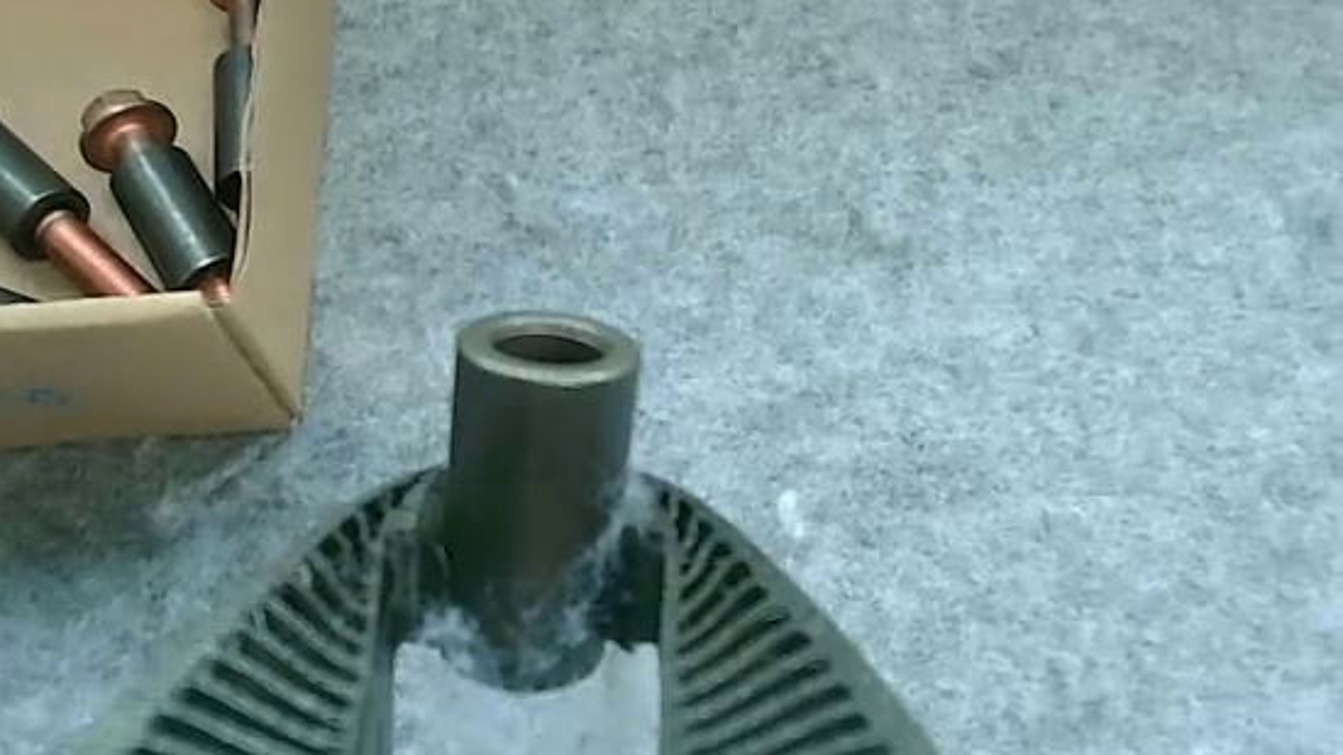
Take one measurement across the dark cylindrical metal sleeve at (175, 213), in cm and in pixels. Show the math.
True size ≈ 1.6 cm
Edge pixels: (138, 235), (208, 195)
Apparent size = √((208 − 138)² + (235 − 195)²) = 81 px
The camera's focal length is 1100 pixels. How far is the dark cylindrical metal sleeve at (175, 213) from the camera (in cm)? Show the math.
Distance = focal length × true size / apparent size = 1100 × 1.6 / 81 = 21.7 cm
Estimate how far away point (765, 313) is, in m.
0.23
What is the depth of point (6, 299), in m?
0.22
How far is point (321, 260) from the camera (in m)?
0.24
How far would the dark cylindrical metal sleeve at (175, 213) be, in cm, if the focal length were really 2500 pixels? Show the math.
Distance = focal length × true size / apparent size = 2500 × 1.6 / 81 = 49.4 cm
